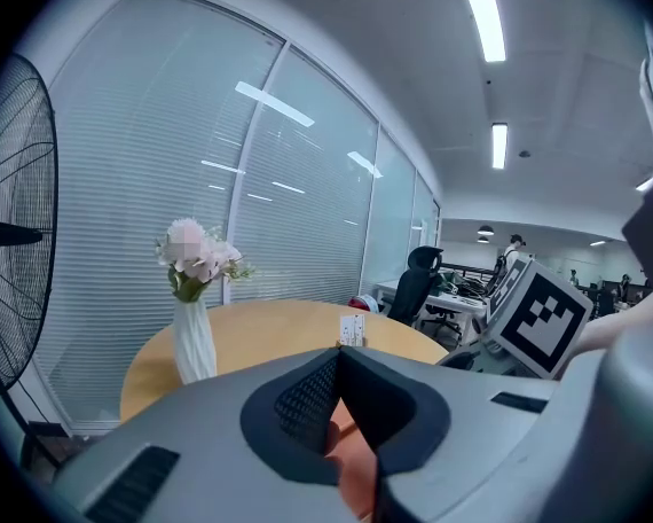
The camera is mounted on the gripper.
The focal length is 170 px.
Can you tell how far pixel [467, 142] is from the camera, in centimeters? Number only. 213
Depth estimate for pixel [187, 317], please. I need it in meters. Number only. 0.23
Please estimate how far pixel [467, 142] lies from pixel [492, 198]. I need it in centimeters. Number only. 154
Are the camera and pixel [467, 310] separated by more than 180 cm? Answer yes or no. No.
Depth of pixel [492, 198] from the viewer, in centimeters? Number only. 276
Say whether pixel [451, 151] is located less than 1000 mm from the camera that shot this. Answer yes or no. No.
